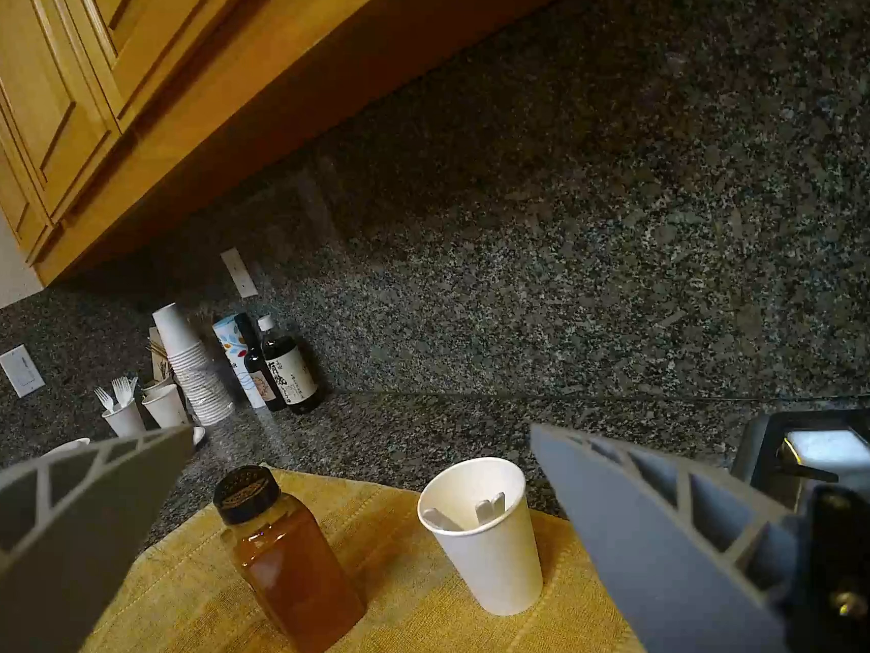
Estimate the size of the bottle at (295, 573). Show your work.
Physical size ≈ 18.0 cm
Edge pixels: (230, 472), (337, 639)
Size in the image = √((337 − 230)² + (639 − 472)²) = 198 px
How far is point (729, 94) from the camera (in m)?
0.387
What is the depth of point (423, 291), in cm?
74.0
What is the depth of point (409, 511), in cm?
55.6
